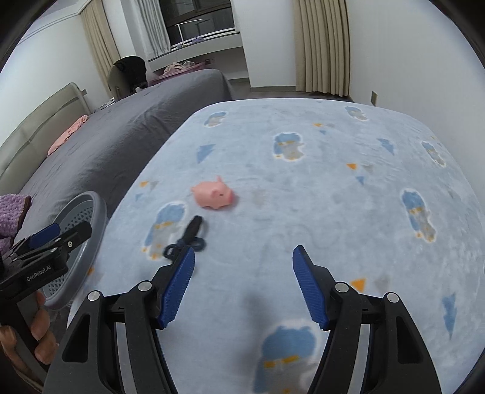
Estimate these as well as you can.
Distance, the pink pig toy at (213, 195) to the bin at (94, 217) in meters? 0.213 metres.
How much is the width of the pink pig toy at (213, 195) in meters? 0.047 metres.
Estimate the camera's range to the blanket at (319, 181). (Unit: meters) 0.230 metres.
